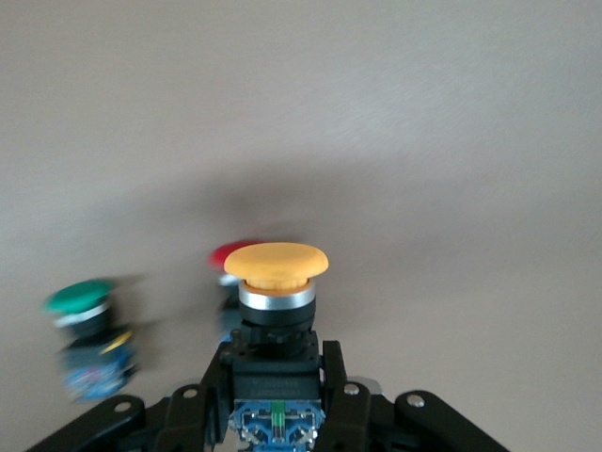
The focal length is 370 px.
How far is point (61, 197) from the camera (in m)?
0.26
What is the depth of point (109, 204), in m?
0.26
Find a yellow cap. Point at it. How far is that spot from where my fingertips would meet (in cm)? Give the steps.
Where the fingertips would meet: at (279, 360), depth ~ 16.4 cm
Yellow cap: at (278, 266), depth ~ 13.6 cm
Ahead = object depth - fingertip depth = 13.6 - 16.4 = -2.8 cm
Right of the fingertips ~ 0.2 cm
Down from the fingertips ~ -4.5 cm
Distance = sqrt(ahead**2 + right**2 + down**2) = sqrt((-2.8)**2 + 0.2**2 + (-4.5)**2) = 5.3 cm
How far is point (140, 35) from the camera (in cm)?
23.1
